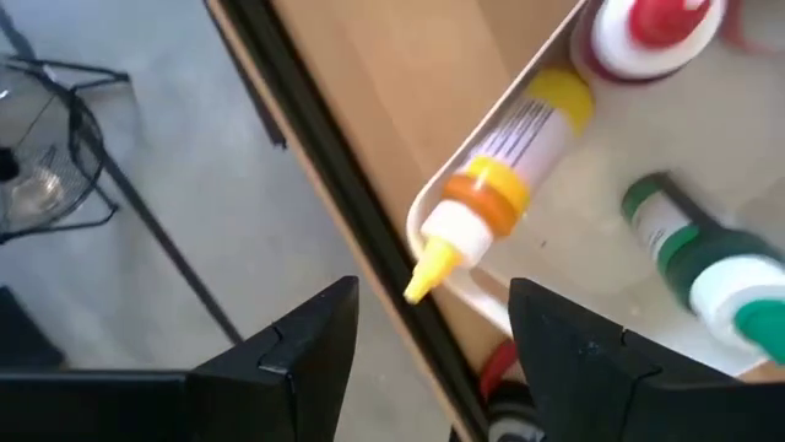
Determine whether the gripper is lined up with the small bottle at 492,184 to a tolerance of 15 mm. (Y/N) N
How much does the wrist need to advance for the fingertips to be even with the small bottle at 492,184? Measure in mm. 51
